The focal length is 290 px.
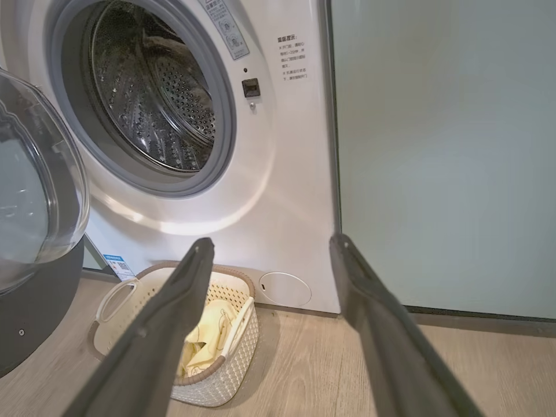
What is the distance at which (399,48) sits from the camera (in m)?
0.29

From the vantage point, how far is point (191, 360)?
0.51 meters

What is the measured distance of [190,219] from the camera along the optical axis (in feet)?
1.82

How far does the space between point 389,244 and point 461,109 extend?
0.22 metres

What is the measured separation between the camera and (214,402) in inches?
18.11

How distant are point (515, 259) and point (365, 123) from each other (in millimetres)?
307

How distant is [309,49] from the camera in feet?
1.02

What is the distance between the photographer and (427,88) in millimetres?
309

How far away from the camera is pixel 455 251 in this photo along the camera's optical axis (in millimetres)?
426

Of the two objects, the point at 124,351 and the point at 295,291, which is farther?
the point at 295,291

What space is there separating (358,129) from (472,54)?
134mm

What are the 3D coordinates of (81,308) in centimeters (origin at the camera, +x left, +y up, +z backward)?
(56.3, -28.8, -78.4)

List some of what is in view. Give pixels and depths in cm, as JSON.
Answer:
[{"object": "basket", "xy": [227, 347], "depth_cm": 42.0}]

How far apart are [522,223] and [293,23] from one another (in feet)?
1.27

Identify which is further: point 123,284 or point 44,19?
point 123,284

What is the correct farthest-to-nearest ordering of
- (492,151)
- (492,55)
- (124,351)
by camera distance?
(492,151), (492,55), (124,351)

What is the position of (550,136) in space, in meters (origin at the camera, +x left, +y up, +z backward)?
(-0.302, 0.080, -0.307)

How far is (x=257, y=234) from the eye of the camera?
510 millimetres
